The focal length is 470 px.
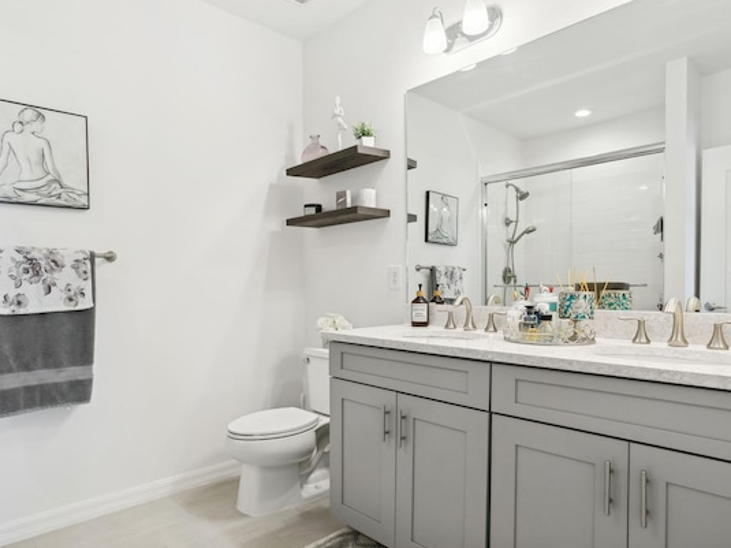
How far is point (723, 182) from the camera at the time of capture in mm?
1510

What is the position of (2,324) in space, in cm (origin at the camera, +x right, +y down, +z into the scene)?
(-148, 20, 184)

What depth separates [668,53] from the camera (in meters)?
1.64

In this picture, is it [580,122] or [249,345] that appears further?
[249,345]

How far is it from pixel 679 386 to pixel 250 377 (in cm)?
218

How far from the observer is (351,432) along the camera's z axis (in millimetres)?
1854

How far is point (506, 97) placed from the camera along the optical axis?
205cm

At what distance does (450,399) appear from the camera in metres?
1.53

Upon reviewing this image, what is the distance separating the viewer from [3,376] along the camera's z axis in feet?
6.02

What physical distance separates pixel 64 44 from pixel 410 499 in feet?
7.94

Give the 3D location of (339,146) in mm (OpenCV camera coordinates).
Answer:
(-149, -710, 2634)

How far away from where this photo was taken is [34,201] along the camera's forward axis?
1971 millimetres

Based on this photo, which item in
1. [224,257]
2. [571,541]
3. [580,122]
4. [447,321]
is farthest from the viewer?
[224,257]

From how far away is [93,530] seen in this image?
1998mm

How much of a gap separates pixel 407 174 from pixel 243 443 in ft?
4.93

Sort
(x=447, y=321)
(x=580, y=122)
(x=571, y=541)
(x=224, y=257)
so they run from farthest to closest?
(x=224, y=257), (x=447, y=321), (x=580, y=122), (x=571, y=541)

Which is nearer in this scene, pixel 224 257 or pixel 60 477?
pixel 60 477

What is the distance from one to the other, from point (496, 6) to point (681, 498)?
1.91m

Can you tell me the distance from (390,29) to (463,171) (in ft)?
3.05

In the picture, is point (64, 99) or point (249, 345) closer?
point (64, 99)

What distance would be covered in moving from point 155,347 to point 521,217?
186 cm

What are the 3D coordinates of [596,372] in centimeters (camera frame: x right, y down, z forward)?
(57, 24, 120)

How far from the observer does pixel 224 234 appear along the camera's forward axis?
2635 millimetres
